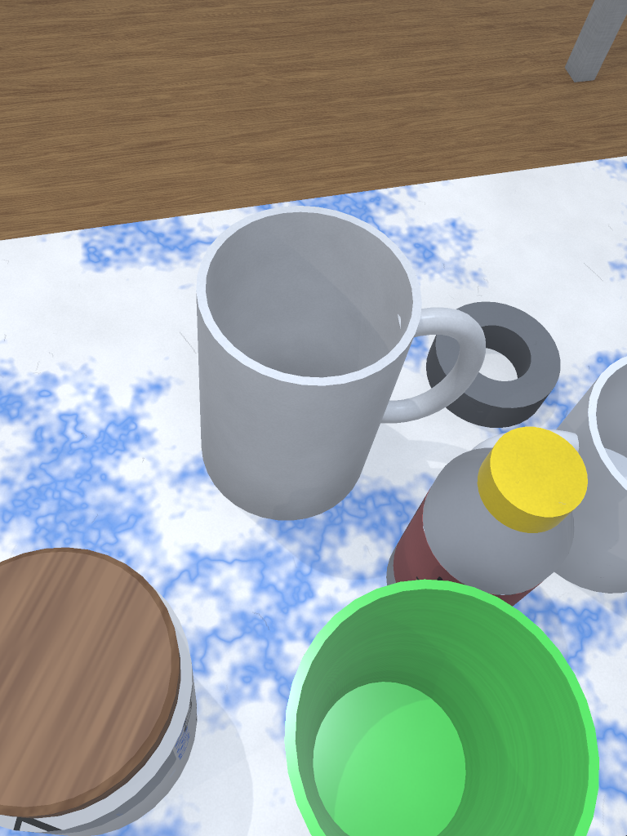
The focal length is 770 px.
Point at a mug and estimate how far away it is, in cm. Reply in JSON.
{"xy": [309, 325], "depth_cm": 32.6}
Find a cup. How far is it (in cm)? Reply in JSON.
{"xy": [439, 721], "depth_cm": 29.3}
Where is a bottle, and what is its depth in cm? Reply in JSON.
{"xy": [496, 517], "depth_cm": 23.3}
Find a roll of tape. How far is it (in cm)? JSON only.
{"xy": [521, 352], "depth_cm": 37.4}
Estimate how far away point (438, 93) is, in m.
1.70
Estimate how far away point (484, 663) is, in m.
0.26
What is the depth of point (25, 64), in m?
1.59
